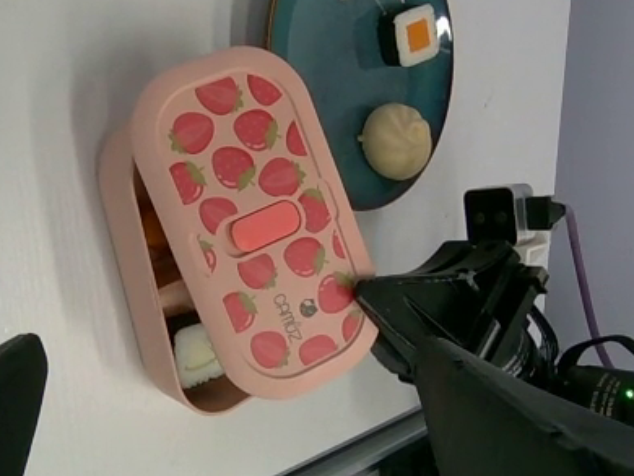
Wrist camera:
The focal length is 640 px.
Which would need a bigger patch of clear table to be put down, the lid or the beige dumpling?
the lid
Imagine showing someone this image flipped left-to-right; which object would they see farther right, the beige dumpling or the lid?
the lid
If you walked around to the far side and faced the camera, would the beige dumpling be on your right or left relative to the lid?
left
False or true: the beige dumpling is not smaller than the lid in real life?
false
